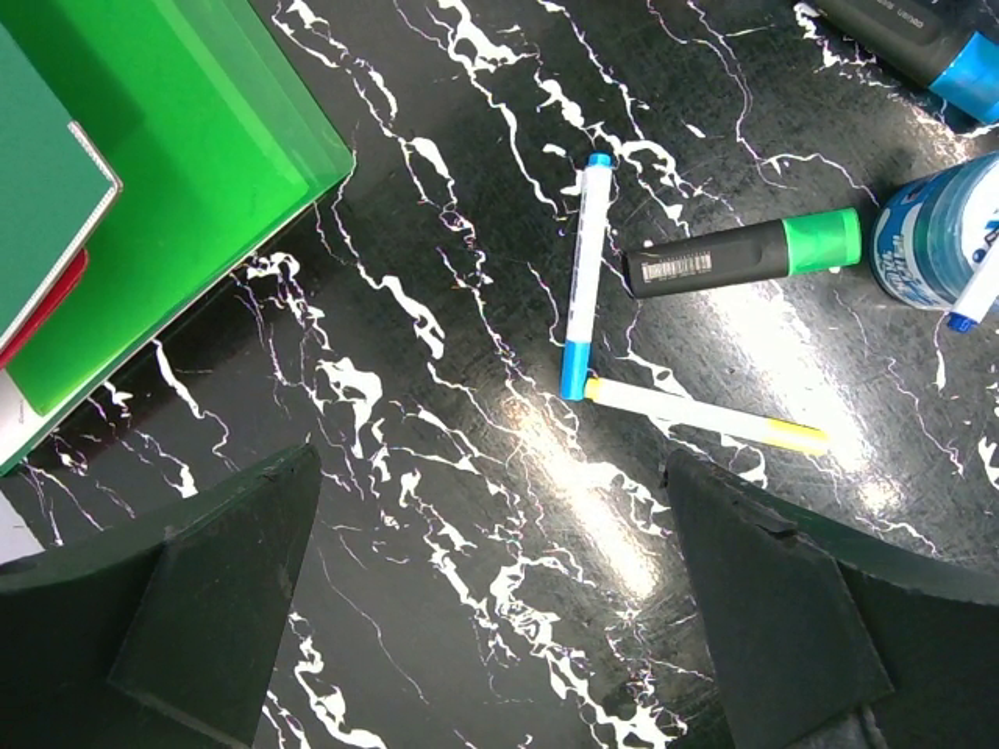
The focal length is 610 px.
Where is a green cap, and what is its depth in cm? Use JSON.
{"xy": [823, 241], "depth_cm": 28.0}
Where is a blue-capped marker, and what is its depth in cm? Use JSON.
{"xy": [598, 172], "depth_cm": 29.8}
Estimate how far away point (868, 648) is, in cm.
7.0
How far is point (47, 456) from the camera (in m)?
0.376
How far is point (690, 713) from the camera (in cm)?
33.8
